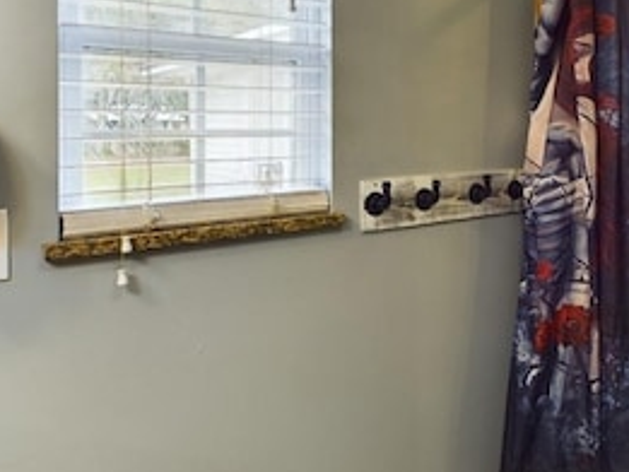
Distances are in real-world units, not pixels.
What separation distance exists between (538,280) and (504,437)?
1.65ft

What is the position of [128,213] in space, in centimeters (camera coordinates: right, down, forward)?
(-35, -4, 156)

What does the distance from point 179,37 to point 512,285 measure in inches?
45.1

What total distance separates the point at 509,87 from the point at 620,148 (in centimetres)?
41

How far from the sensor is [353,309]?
5.95ft

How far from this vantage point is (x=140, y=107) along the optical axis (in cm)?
158

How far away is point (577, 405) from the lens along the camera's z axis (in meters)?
1.85

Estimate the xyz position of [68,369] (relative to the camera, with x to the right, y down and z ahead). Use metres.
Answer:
(-0.46, 0.27, 1.51)

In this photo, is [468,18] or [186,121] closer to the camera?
[186,121]

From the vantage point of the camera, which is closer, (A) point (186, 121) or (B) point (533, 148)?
(A) point (186, 121)

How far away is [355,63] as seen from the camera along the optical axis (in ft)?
5.87

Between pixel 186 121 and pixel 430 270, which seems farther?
pixel 430 270

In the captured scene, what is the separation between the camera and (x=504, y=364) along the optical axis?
2.08 metres

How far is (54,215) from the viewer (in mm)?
1493

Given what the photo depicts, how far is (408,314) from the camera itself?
1901 millimetres

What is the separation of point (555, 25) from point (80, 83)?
1.22 meters

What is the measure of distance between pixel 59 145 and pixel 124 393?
20.0 inches

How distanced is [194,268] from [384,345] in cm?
55

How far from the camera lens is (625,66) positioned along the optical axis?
1.78 m

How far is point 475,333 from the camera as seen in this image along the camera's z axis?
2.02 meters

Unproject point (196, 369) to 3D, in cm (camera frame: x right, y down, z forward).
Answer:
(-24, 30, 163)
